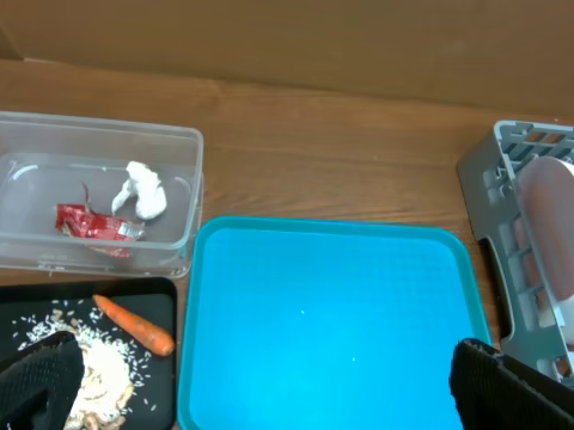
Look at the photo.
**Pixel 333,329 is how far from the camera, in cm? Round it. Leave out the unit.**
53

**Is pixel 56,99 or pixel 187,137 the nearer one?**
pixel 187,137

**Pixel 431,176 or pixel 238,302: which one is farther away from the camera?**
pixel 431,176

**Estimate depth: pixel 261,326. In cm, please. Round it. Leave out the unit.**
52

